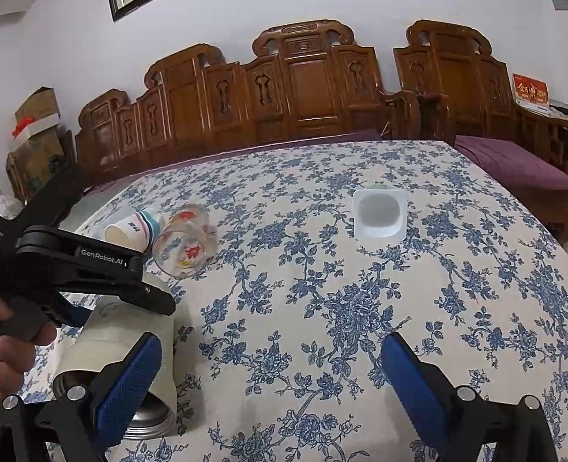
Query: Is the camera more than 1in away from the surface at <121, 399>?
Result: yes
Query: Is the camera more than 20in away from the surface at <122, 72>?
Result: yes
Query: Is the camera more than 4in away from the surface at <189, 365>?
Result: yes
